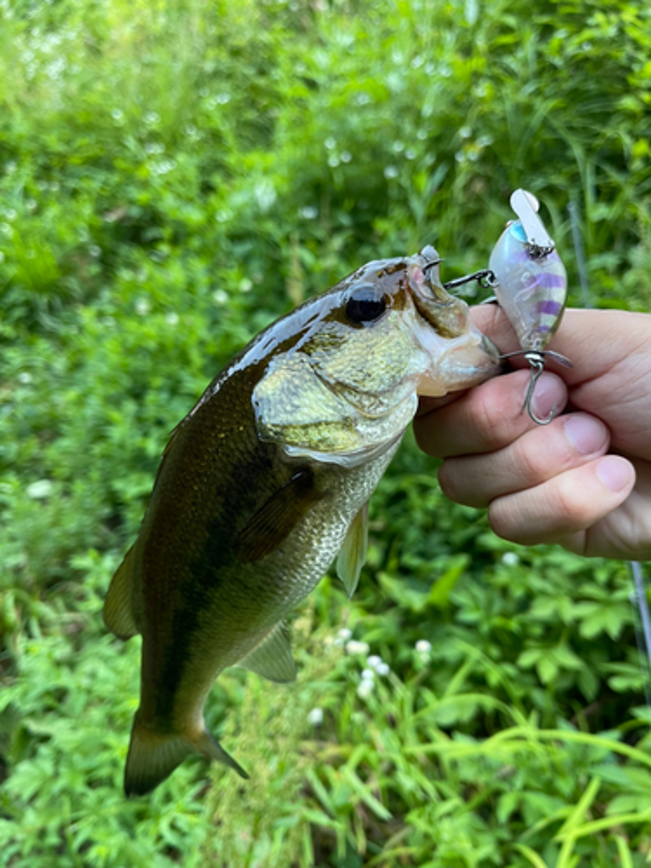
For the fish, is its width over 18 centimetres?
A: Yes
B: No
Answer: B
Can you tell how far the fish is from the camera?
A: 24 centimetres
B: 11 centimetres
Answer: A
